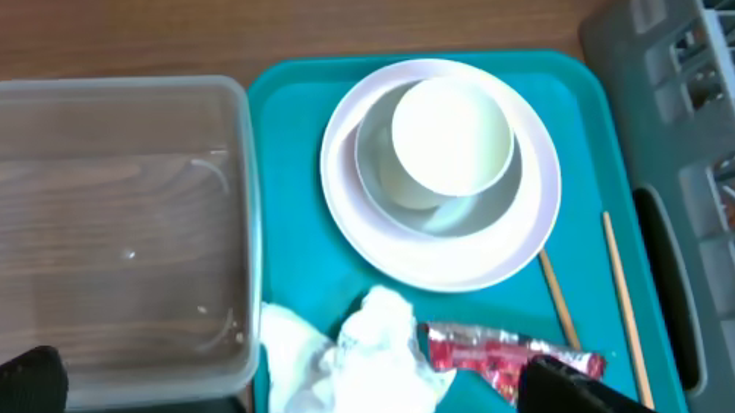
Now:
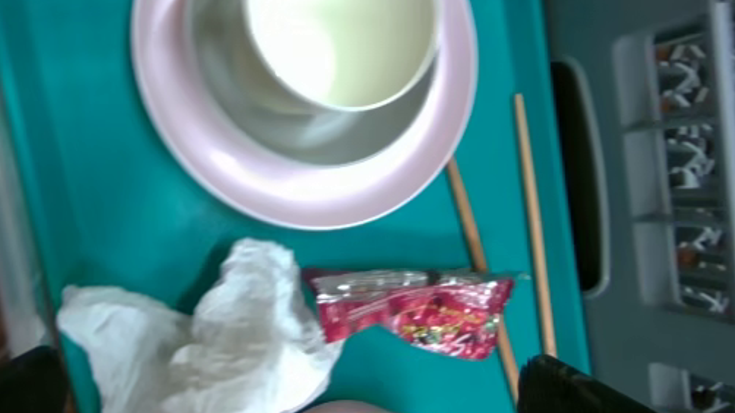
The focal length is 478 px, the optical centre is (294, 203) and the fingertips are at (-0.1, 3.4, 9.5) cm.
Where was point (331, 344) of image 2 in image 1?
[437, 374]
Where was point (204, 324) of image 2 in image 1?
[345, 338]
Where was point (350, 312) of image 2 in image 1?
[453, 353]
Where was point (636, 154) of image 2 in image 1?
[712, 260]
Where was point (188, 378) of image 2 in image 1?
[331, 369]
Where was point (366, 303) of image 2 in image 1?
[467, 349]
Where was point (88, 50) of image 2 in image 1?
[293, 163]
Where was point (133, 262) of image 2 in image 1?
[303, 298]
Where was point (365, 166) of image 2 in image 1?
[469, 241]
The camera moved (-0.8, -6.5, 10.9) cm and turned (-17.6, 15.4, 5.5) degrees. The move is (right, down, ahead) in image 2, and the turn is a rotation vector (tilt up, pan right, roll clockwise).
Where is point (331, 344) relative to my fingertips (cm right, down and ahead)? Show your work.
Match in image 1: (437, 374)
Lens distortion: small
With the camera's turn undone = (437, 374) rotated by (17.6, -15.4, -5.5) degrees = (307, 209)
Shift in y = 209 − 344 = -135 px
Pixels from centre = 209 − 203 = 6 px
Depth = (focal length × move down − pixels from centre × move ahead) ÷ shift = (478 × (-6.5) − 6 × 10.9) ÷ (-135) = (-3107 − 65.4) ÷ (-135) = -3172.4 ÷ (-135) = 23.5 cm
Right of the camera = (x − centre x) × depth ÷ focal length = (331 − 294) × 23.5 ÷ 478 = 1.8 cm
Down from the camera = (y − centre y) × depth ÷ focal length = (344 − 203) × 23.5 ÷ 478 = 6.9 cm
Offset = (right, down, depth) − fingertips = (1.8, 6.9, 23.5) − (-0.1, 3.4, 9.5) = (1.9, 3.5, 14.0) cm
Between the fingers? no
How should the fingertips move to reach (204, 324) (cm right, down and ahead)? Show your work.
Match in image 1: (345, 338)
Lens distortion: small
With the camera's turn undone = (345, 338) rotated by (17.6, -15.4, -5.5) degrees = (221, 188)
Shift in y = 188 − 324 = -136 px
Pixels from centre = 188 − 203 = -15 px
Depth = (focal length × move down − pixels from centre × move ahead) ÷ shift = (478 × (-6.5) − (-15) × 10.9) ÷ (-136) = (-3107 − (-163.5)) ÷ (-136) = -2943.5 ÷ (-136) = 21.6 cm
Right of the camera = (x − centre x) × depth ÷ focal length = (204 − 294) × 21.6 ÷ 478 = -4.1 cm
Down from the camera = (y − centre y) × depth ÷ focal length = (324 − 203) × 21.6 ÷ 478 = 5.5 cm
Offset = (right, down, depth) − fingertips = (-4.1, 5.5, 21.6) − (-0.1, 3.4, 9.5) = (-4.0, 2.1, 12.1) cm
Between the fingers? no
